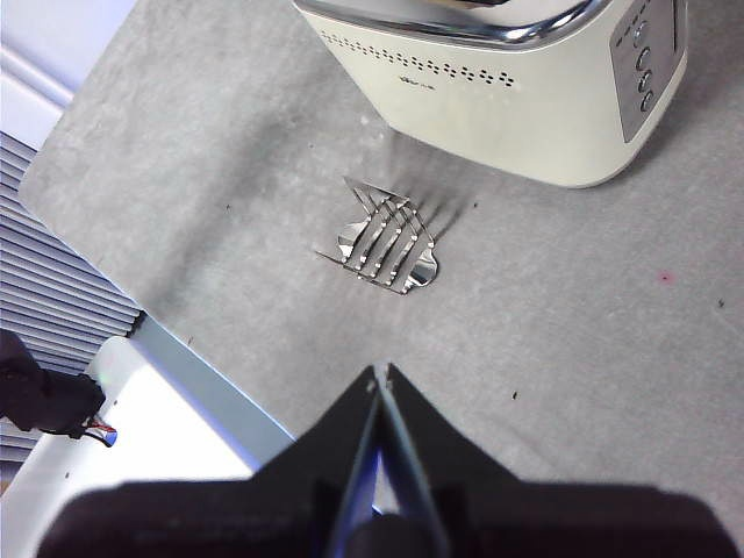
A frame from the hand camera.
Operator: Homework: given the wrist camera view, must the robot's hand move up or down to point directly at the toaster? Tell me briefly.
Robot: Up, in the camera frame.
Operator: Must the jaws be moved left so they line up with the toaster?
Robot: no
